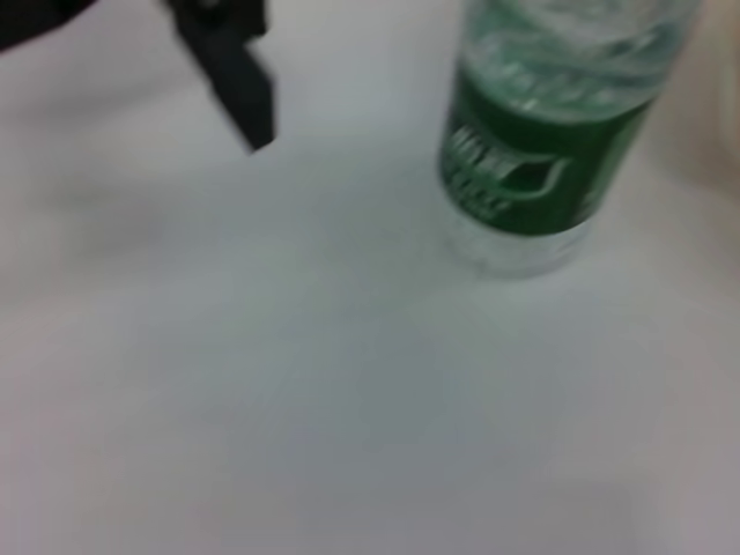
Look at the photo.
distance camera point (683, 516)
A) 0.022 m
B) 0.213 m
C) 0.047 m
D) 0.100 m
B
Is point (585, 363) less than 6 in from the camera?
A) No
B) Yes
A
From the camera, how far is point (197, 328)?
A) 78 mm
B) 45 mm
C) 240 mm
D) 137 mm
C
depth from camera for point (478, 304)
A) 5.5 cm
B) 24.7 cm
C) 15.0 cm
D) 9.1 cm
B
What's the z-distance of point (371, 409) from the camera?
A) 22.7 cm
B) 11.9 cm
A
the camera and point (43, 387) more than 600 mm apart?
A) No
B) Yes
A
